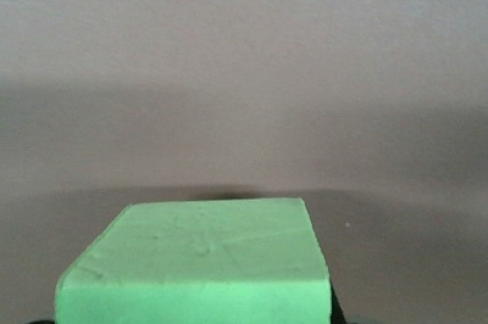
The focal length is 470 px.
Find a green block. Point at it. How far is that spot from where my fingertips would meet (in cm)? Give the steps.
Where the fingertips would meet: at (212, 301), depth ≈ 16.4 cm
Green block: at (195, 306), depth ≈ 10.0 cm
Ahead = object depth − fingertip depth = 10.0 − 16.4 = -6.4 cm
Right of the fingertips ≈ 0.1 cm
Down from the fingertips ≈ -2.3 cm
Total distance = √(ahead² + right² + down²) = √((-6.4)² + 0.1² + (-2.3)²) = 6.8 cm
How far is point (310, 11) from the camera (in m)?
0.177
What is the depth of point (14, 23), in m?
0.180
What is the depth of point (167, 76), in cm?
18.3
